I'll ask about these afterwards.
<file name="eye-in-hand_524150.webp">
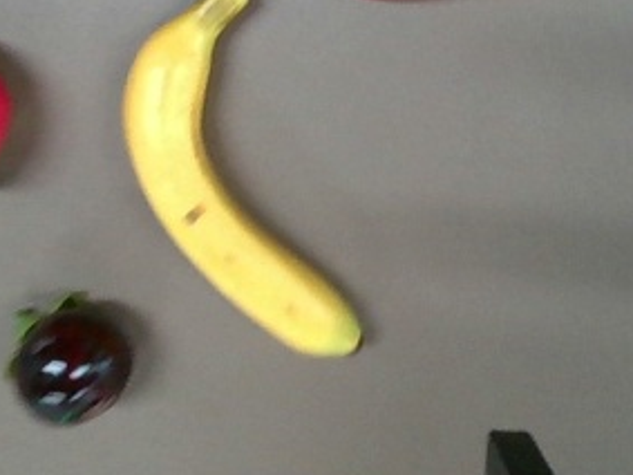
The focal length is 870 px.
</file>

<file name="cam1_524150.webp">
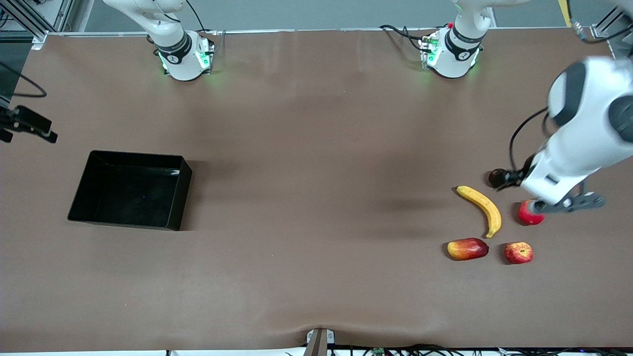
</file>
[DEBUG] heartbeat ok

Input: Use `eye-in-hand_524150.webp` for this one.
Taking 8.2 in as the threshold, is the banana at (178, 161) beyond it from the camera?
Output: Yes.
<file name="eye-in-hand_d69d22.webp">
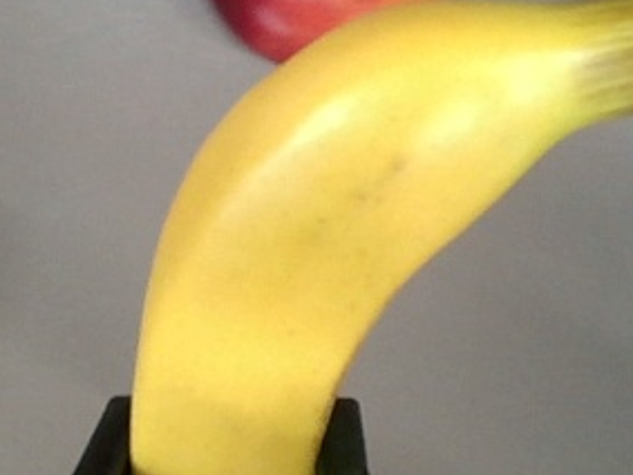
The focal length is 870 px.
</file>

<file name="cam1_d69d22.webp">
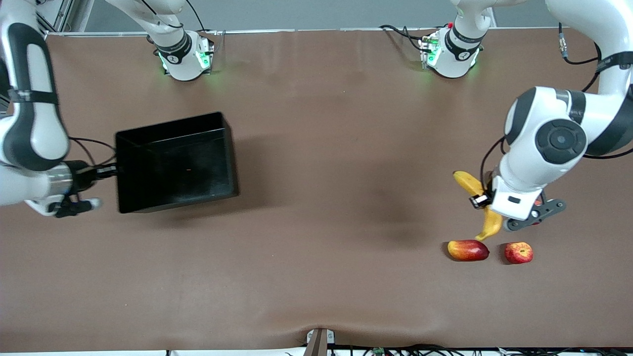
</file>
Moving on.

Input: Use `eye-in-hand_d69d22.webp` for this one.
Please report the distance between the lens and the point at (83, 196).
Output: Somewhere near 16.6 in.
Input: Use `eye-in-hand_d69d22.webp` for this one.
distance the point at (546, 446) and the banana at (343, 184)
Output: Straight line: 13.0 in.
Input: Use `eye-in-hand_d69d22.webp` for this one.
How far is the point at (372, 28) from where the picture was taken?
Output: 5.0 in or so.
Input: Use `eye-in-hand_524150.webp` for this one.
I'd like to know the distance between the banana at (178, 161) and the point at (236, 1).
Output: I get 3.2 in.
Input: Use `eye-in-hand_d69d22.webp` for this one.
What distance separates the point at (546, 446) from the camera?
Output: The depth is 16.5 in.
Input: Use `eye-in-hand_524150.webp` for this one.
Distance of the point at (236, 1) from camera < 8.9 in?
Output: No.
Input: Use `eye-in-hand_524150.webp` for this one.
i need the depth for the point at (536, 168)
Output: Its depth is about 16.8 in.
